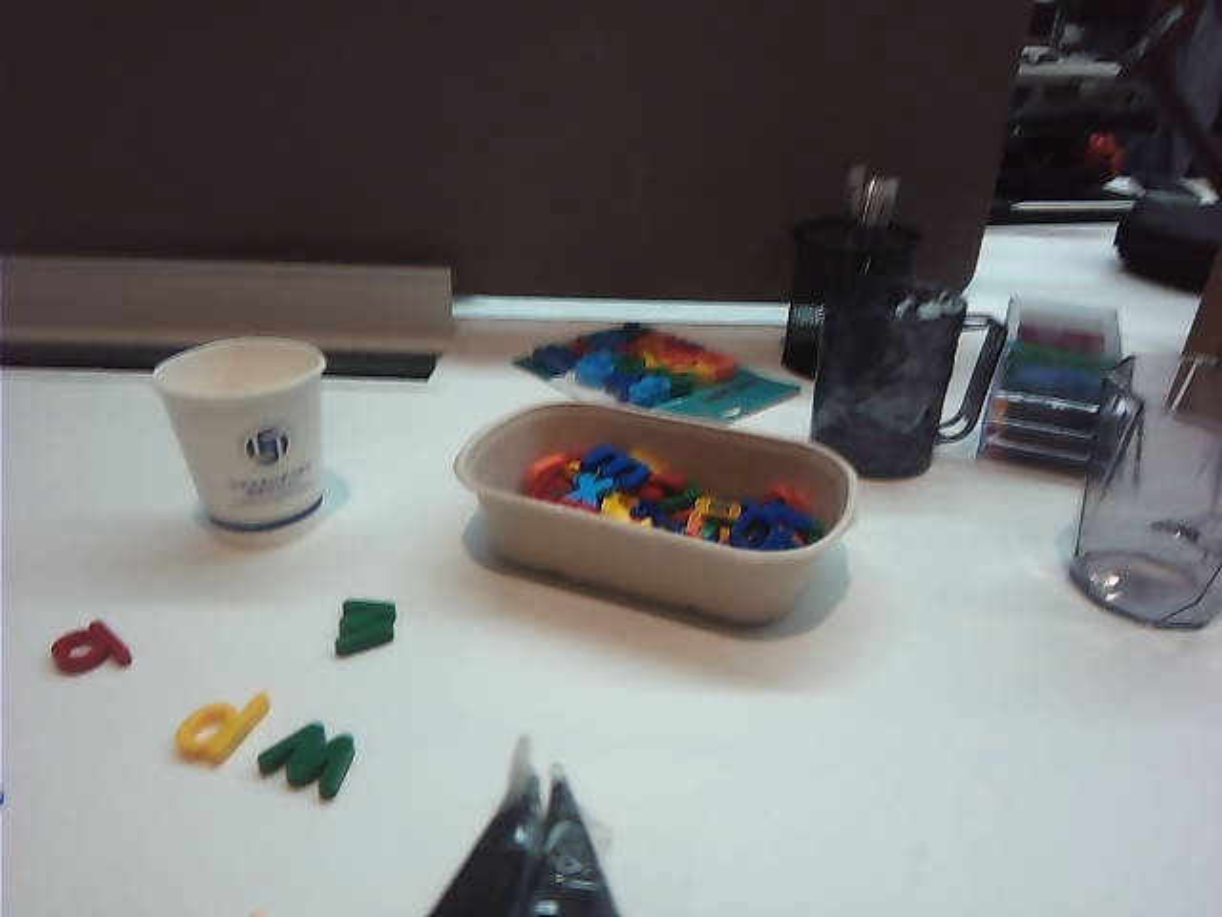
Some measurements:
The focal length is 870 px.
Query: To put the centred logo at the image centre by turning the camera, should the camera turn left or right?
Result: left
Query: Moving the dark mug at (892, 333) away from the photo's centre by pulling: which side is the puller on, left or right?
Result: right
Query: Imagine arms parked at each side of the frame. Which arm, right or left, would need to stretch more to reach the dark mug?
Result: left
